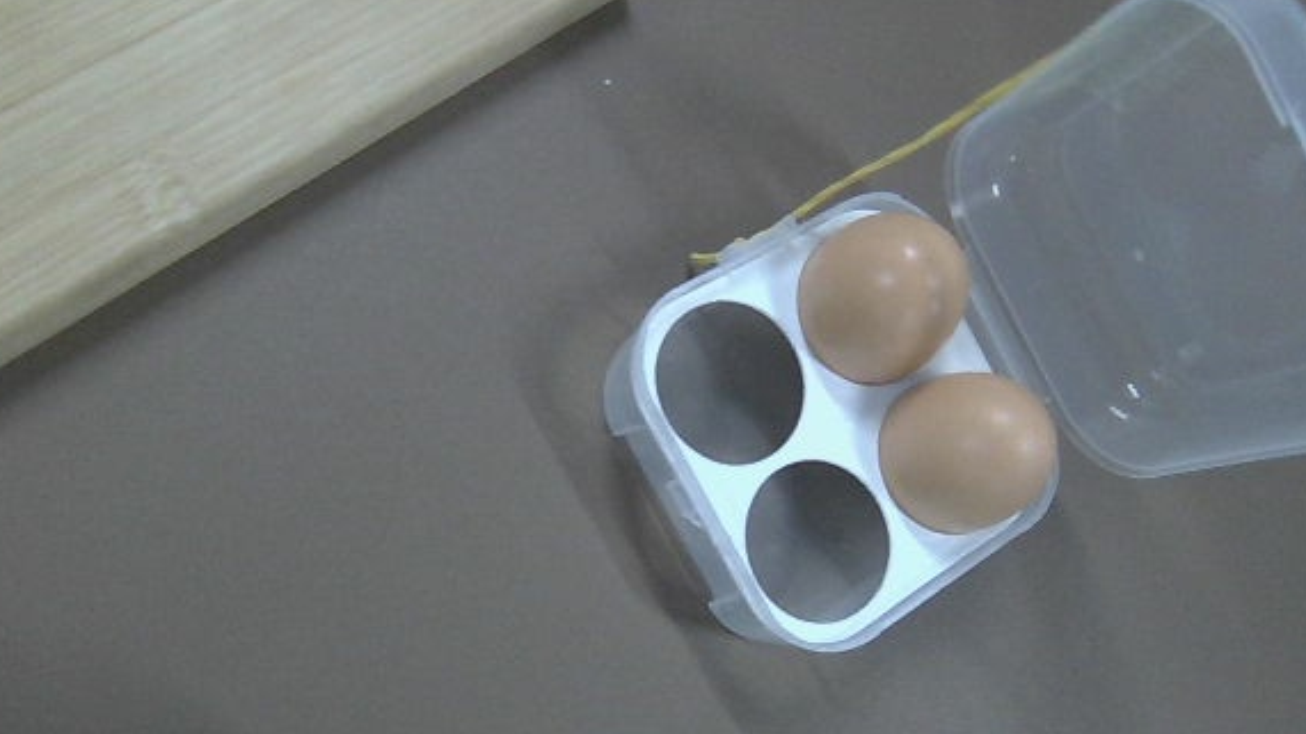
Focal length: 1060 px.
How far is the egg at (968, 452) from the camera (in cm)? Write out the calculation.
Physical size: about 4.4 cm
Edges: (879, 452), (1055, 452)
Size in the image = 1055 - 879 = 176 px
Depth = focal length * physical size / size in the image = 1060 * 4.4 / 176 = 26.5 cm
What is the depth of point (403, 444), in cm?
27.4
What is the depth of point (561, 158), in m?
0.296
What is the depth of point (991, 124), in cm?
26.6
